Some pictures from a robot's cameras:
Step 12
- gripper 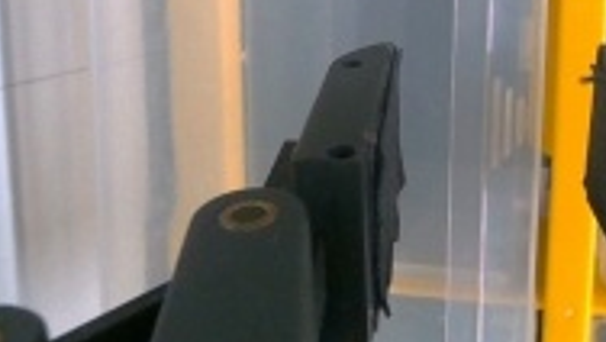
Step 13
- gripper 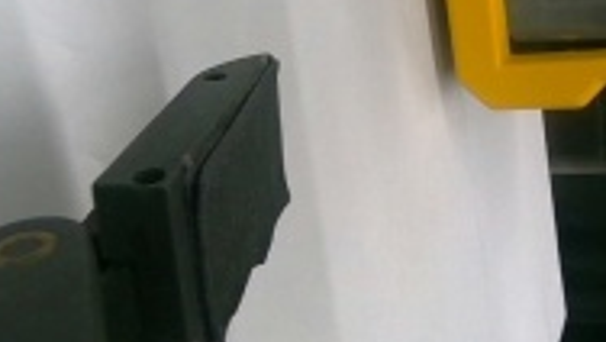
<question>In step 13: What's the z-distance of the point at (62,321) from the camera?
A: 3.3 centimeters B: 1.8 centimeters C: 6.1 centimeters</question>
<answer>C</answer>
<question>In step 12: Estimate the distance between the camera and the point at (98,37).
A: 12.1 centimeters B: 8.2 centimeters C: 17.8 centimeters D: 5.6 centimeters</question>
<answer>C</answer>
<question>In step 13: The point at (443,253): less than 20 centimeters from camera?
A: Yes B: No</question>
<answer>B</answer>
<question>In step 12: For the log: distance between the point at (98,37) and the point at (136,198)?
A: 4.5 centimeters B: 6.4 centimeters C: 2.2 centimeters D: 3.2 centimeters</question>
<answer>A</answer>
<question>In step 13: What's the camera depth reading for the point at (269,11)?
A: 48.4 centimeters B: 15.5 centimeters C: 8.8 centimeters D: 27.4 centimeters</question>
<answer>B</answer>
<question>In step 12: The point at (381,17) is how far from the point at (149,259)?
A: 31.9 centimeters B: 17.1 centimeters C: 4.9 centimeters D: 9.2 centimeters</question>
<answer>D</answer>
